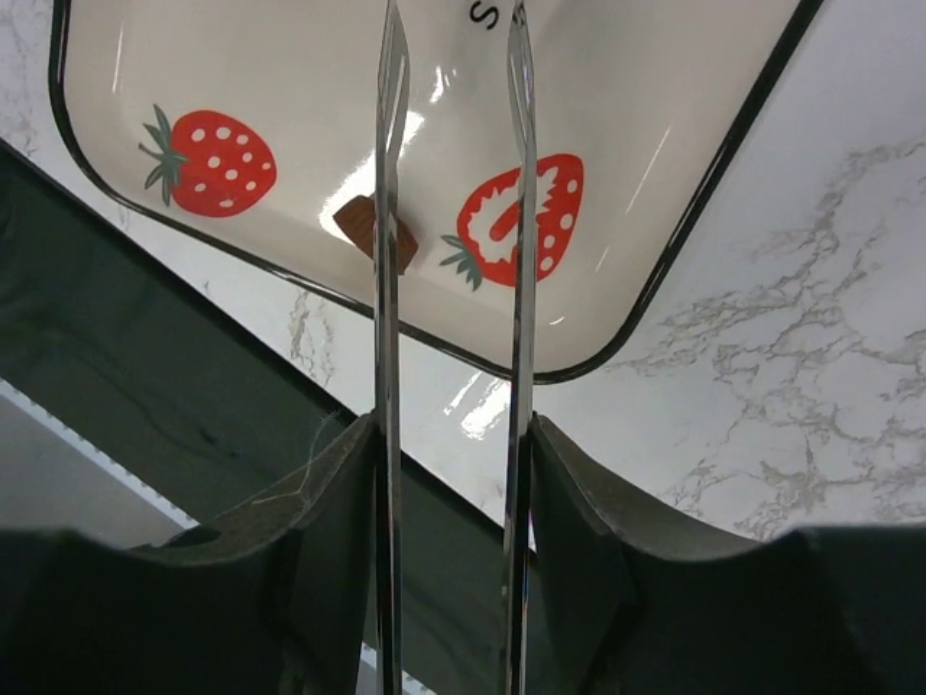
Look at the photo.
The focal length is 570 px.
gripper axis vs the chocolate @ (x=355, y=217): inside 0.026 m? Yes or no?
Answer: no
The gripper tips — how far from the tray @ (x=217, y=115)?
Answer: Roughly 18.4 cm.
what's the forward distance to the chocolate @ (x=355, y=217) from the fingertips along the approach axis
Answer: It's 10.7 cm.
